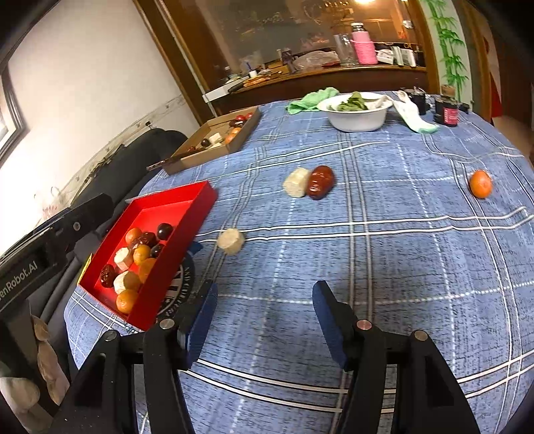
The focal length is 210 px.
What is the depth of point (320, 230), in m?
0.207
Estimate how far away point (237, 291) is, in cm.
19.1
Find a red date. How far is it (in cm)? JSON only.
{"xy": [321, 182], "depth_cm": 22.8}
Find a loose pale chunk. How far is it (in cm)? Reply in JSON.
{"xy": [230, 240], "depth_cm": 22.0}
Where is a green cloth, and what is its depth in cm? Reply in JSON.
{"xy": [312, 99], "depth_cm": 48.6}
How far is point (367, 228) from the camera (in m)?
0.186
